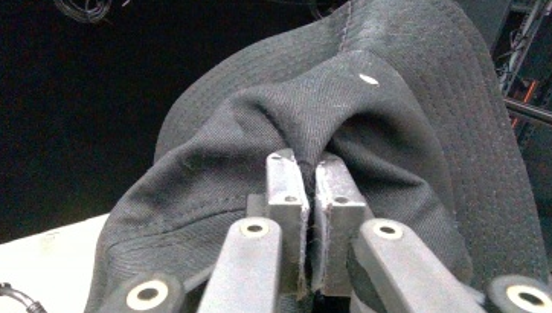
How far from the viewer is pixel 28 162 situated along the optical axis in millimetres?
1013

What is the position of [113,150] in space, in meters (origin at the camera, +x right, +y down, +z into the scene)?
(-0.570, -0.022, 1.146)

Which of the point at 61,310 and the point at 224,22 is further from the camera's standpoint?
the point at 224,22

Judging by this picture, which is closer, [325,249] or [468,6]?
[325,249]

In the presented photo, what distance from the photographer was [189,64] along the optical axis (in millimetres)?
1143

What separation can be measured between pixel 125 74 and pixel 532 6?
5.690 ft

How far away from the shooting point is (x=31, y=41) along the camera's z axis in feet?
2.840

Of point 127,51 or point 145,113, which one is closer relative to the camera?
point 127,51

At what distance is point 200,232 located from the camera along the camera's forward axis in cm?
10.7

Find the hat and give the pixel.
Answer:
(418,121)

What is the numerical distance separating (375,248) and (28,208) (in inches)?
52.54

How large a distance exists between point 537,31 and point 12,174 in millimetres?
2198

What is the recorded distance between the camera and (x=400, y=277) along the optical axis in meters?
0.060

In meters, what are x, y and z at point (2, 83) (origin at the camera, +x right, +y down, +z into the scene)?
(-0.749, -0.200, 0.877)

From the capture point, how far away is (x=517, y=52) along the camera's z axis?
1.561m

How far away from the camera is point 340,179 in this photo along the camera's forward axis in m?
0.092

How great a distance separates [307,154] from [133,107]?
3.713ft

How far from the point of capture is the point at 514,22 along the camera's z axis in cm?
154.6
